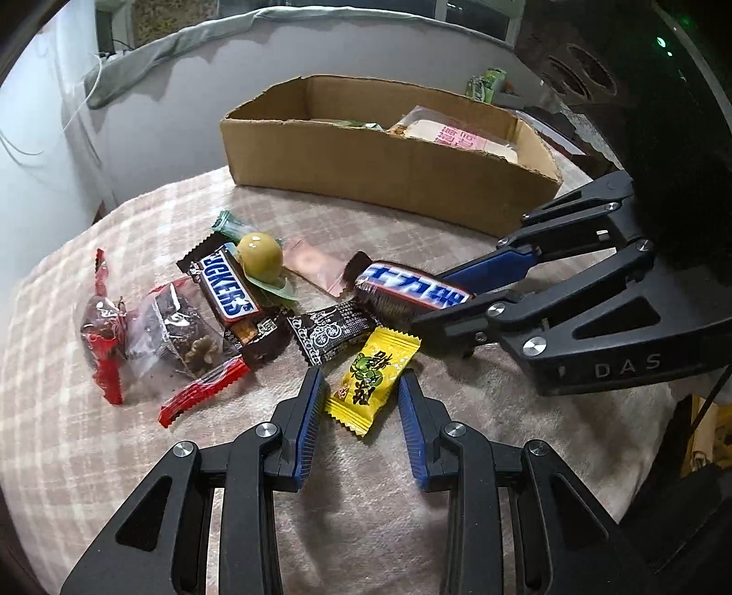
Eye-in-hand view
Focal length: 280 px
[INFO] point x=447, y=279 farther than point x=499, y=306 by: 52 millimeters
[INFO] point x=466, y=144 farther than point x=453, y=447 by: 119 millimeters
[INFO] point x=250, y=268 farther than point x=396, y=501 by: 35 millimeters
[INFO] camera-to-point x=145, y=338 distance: 106 millimeters
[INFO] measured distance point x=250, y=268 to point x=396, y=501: 127 millimeters
